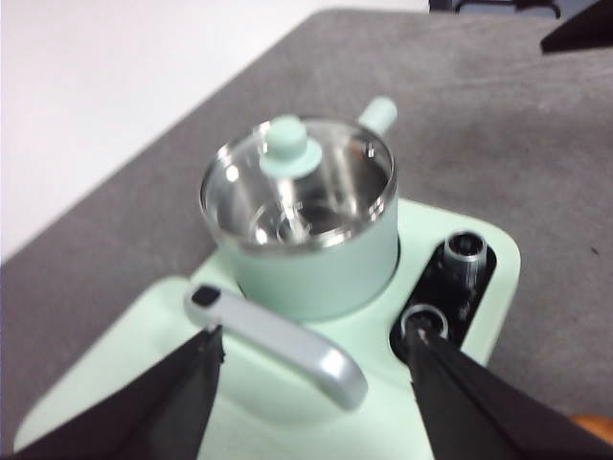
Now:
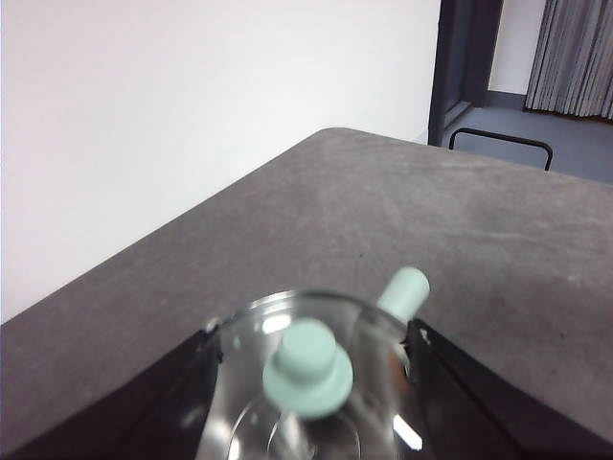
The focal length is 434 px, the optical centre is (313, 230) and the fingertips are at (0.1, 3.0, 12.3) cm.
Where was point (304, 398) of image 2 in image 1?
[287, 167]
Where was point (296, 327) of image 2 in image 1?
[277, 123]
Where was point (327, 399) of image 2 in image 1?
[303, 166]
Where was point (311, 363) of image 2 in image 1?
[288, 142]
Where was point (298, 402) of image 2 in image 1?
[283, 171]
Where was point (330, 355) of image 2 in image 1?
[301, 136]
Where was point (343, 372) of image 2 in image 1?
[314, 152]
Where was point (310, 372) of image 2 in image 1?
[287, 147]
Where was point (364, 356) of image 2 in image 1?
[340, 159]
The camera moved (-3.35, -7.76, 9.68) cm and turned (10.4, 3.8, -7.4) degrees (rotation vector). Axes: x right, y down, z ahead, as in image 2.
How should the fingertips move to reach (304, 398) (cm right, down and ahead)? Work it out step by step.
Same point in image 1: (287, 167)
Lens distortion: small
With the camera's turn undone = (287, 167) rotated by (-10.4, -3.8, 7.4) degrees = (262, 241)
Parallax in y = 241 - 398 = -157 px
Pixels from centre = 241 - 230 = 11 px
Depth = (focal length * move down - pixels from centre * move ahead) / parallax = (434 * (-7.76) - 11 * 9.68) / (-157) = (-3367.84 - 106.48) / (-157) = -3474.32 / (-157) = 22.1 cm
Right of the camera = (x - centre x) * depth / focal length = (304 - 313) * 22.1 / 434 = -0.5 cm
Down from the camera = (y - centre y) * depth / focal length = (398 - 230) * 22.1 / 434 = 8.6 cm
Offset = (right, down, depth) - fingertips = (-0.5, 8.6, 22.1) - (0.1, 3.0, 12.3) = (-0.6, 5.6, 9.8) cm
Would the fingertips close on that exact spot? no
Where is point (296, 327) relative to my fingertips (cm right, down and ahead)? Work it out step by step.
Same point in image 1: (277, 123)
Lens distortion: small
With the camera's turn undone = (277, 123) rotated by (-10.4, -3.8, 7.4) degrees = (258, 198)
Parallax in y = 198 - 327 = -129 px
Pixels from centre = 198 - 230 = -32 px
Depth = (focal length * move down - pixels from centre * move ahead) / parallax = (434 * (-7.76) - (-32) * 9.68) / (-129) = (-3367.84 - (-309.76)) / (-129) = -3058.08 / (-129) = 23.7 cm
Right of the camera = (x - centre x) * depth / focal length = (296 - 313) * 23.7 / 434 = -0.9 cm
Down from the camera = (y - centre y) * depth / focal length = (327 - 230) * 23.7 / 434 = 5.3 cm
Offset = (right, down, depth) - fingertips = (-0.9, 5.3, 23.7) - (0.1, 3.0, 12.3) = (-1.0, 2.3, 11.4) cm
Would the fingertips close on that exact spot? no
